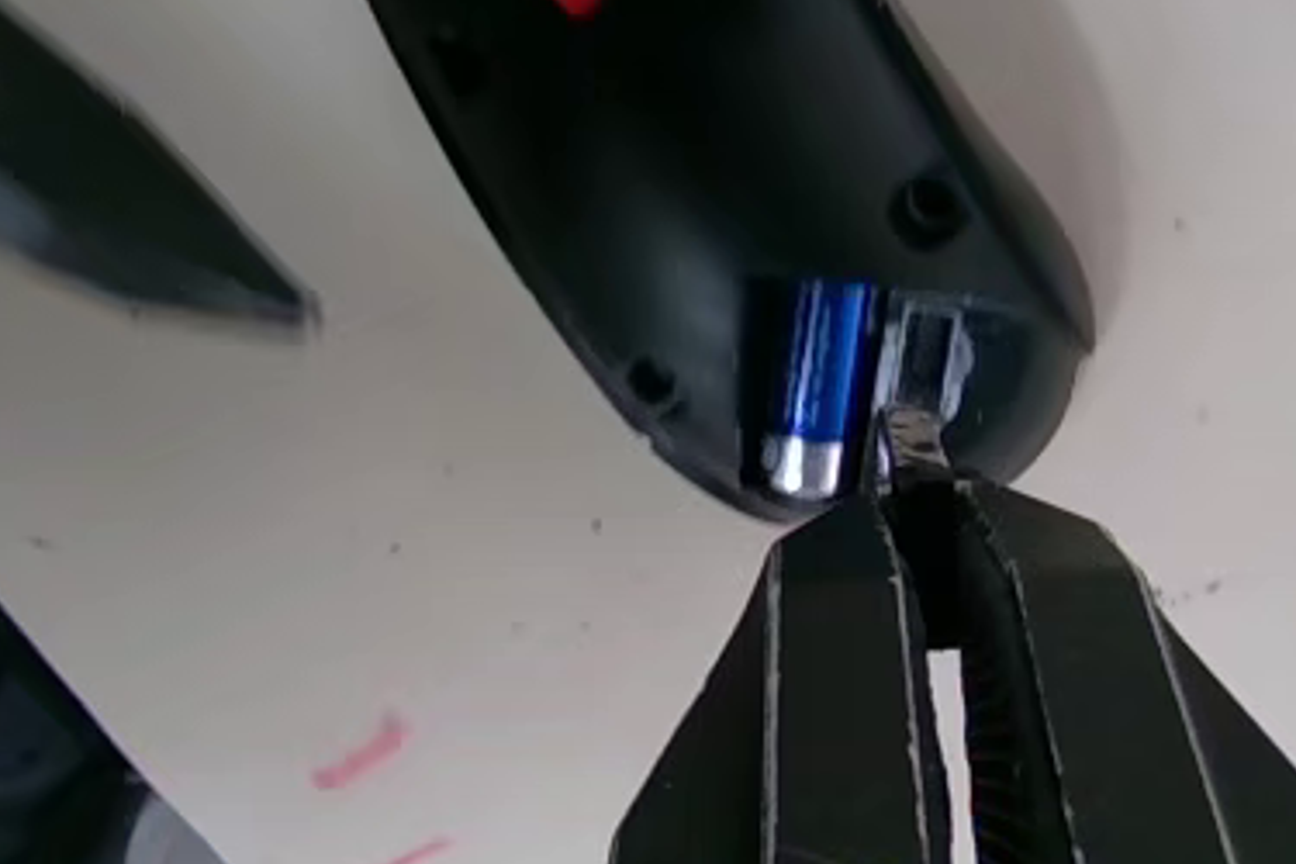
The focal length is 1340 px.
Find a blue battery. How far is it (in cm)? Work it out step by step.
Position in the image: (813, 406)
Endpoints: (794, 499), (837, 285)
Apparent size = sqrt((837 - 794)**2 + (499 - 285)**2) = 218 px
True size ~ 2.8 cm
Distance = focal length * true size / apparent size = 1340 * 2.8 / 218 = 17.2 cm
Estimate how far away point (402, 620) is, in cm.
21.4
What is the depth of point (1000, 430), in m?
0.168
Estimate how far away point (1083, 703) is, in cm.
6.9
